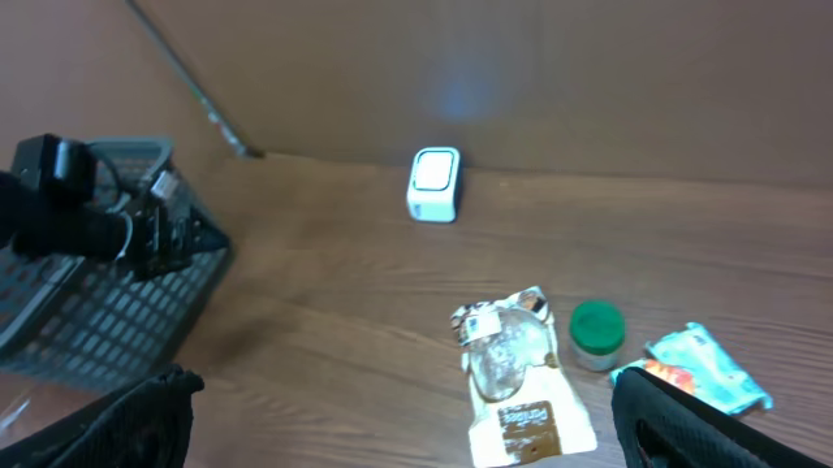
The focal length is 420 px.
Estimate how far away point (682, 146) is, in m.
0.673
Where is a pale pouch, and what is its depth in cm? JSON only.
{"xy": [530, 427], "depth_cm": 53.7}
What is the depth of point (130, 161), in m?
0.787
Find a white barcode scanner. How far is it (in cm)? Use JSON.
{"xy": [432, 196], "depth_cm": 77.8}
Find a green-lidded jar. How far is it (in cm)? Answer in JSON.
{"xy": [596, 323], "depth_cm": 53.1}
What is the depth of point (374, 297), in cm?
75.5
